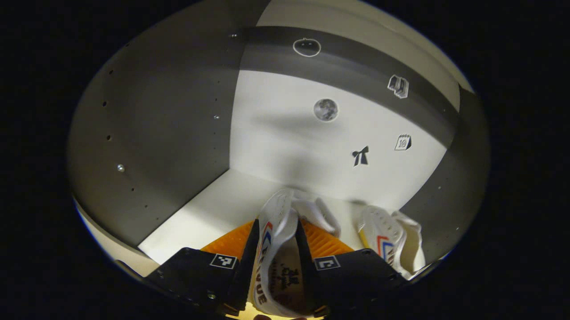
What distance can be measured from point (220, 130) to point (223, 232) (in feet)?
0.60

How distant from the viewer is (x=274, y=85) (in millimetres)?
199

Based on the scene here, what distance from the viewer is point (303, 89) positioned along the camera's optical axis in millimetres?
195

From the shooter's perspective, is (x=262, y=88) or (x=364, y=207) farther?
(x=364, y=207)

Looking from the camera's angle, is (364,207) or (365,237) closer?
(365,237)

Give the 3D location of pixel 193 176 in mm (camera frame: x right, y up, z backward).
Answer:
(-134, -25, -180)

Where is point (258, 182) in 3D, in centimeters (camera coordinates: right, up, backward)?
(-5.2, -5.0, -28.6)

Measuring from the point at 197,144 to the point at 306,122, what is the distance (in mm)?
174

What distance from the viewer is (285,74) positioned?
0.603ft

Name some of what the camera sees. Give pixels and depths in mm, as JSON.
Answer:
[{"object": "shelf", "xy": [209, 209], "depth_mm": 177}]

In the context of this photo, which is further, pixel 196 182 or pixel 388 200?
pixel 388 200

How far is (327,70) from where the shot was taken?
0.17m

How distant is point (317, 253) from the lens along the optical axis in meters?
0.08

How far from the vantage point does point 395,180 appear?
249mm

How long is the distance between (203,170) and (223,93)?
14.5 centimetres

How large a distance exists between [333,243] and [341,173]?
0.21 metres

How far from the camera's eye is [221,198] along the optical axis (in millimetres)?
206

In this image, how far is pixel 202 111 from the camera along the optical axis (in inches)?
6.09
